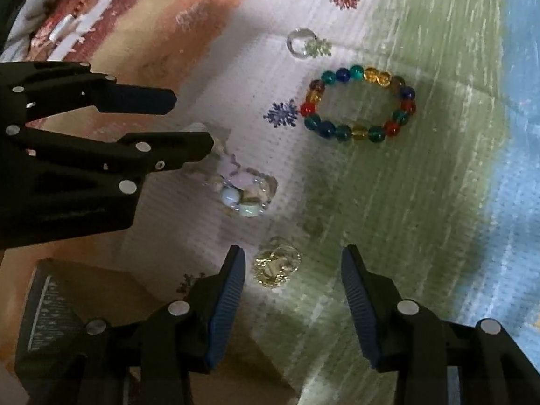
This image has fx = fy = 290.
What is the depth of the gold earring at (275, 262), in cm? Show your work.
True size: about 2.7 cm
Endpoints: (257, 283), (291, 246)
Size in pixels = sqrt((291 - 257)^2 + (283 - 246)^2) = 50 px
Depth = focal length * true size / size in pixels = 290 * 2.7 / 50 = 15.7 cm
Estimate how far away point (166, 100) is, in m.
0.17
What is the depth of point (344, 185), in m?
0.15
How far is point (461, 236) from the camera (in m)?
0.13
